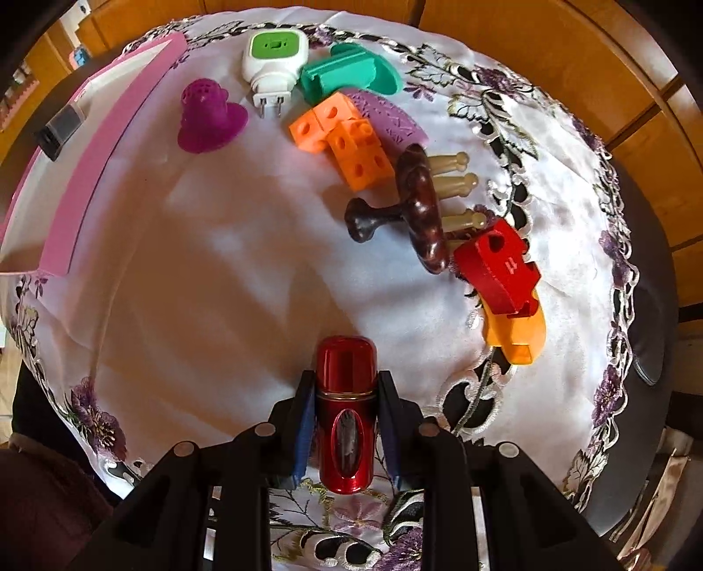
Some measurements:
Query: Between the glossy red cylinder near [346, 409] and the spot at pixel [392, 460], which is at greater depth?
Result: the glossy red cylinder near [346, 409]
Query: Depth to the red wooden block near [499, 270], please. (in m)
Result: 0.098 m
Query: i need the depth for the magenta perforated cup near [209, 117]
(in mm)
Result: 131 mm
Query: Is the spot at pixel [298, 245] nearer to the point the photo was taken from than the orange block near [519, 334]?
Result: no
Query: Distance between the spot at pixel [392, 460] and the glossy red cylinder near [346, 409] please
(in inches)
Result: 1.2 in
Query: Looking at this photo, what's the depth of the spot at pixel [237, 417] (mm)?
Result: 124 mm
